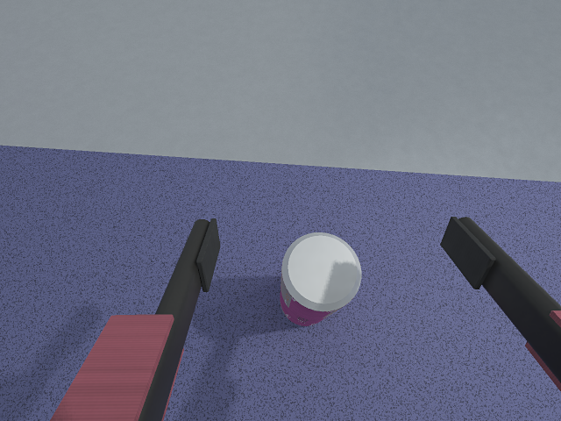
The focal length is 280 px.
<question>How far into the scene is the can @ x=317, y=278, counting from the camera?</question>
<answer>180 mm</answer>
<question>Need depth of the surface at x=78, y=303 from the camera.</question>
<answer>299 mm</answer>
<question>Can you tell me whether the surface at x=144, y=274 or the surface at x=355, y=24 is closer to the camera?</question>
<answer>the surface at x=144, y=274</answer>
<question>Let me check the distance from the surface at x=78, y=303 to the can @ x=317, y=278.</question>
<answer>273 mm</answer>
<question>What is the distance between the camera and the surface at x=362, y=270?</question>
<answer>318 mm</answer>
